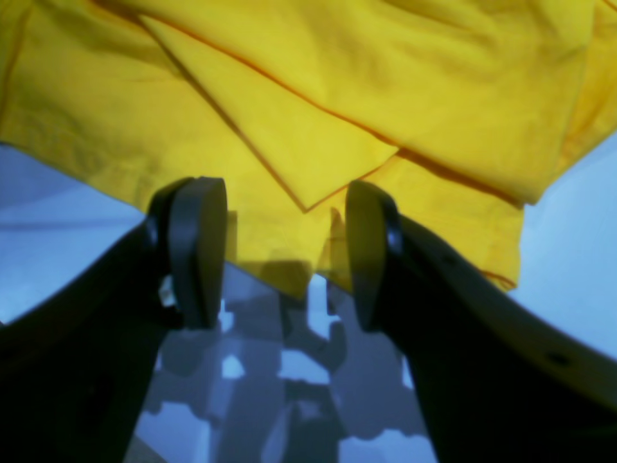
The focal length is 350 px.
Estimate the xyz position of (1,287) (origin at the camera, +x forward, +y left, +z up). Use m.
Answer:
(0.195, 0.183, -0.034)

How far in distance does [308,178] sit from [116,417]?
116mm

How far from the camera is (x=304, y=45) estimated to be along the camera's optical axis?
15.8 cm

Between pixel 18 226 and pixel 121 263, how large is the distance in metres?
0.173

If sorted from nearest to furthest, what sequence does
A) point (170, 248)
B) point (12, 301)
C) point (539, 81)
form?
point (170, 248)
point (539, 81)
point (12, 301)

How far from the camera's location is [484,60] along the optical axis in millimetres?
144

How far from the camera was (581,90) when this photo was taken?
0.458 feet

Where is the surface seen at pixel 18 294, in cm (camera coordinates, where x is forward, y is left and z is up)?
(19.3, 17.0, -3.7)

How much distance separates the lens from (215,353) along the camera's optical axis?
0.574 feet

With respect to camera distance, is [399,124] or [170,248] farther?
[399,124]

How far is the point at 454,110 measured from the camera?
0.150 m

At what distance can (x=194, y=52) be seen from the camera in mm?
165

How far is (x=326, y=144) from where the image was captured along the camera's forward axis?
0.160m

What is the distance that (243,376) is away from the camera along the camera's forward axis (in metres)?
0.173

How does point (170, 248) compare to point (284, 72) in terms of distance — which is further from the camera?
point (284, 72)

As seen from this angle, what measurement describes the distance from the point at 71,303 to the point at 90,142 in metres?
0.149

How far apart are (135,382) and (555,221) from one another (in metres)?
0.163

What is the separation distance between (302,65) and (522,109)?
0.092 meters

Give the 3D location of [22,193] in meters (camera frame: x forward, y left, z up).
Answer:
(0.191, 0.165, 0.022)

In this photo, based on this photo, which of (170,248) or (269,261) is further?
(269,261)

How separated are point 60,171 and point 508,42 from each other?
222 mm

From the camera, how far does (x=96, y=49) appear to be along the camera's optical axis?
0.174 meters

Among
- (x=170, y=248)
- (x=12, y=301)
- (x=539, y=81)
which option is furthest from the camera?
(x=12, y=301)
